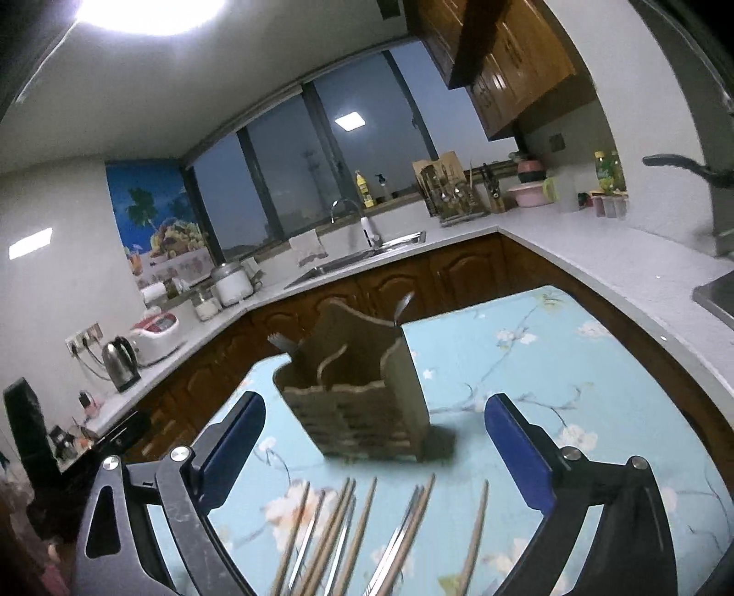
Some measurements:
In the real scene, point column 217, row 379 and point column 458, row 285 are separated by 125.8 centimeters, point to point.
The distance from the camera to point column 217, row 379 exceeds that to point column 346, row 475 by 92.6 centimeters.
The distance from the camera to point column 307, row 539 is 22.2 centimeters.
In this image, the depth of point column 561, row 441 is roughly 22.3 centimeters.
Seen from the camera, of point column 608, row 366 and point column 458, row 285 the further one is point column 458, row 285.
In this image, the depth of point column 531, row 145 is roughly 140.1 centimeters.
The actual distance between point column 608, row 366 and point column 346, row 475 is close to 36.7 centimeters.
